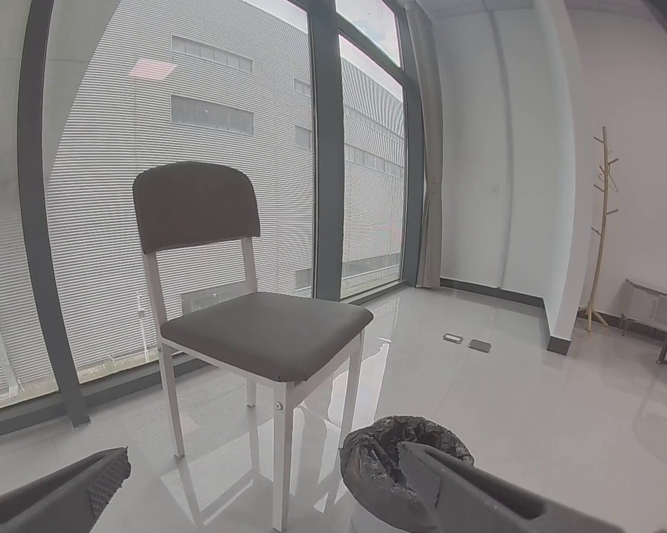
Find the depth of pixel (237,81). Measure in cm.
~125.3 cm.

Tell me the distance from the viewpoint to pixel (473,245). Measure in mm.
~2972 mm.

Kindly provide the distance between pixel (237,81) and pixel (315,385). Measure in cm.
~141.3 cm.

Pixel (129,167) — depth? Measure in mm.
~880 mm.

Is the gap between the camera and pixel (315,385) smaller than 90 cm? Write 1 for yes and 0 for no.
1

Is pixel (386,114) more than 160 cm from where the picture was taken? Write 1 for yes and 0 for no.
1

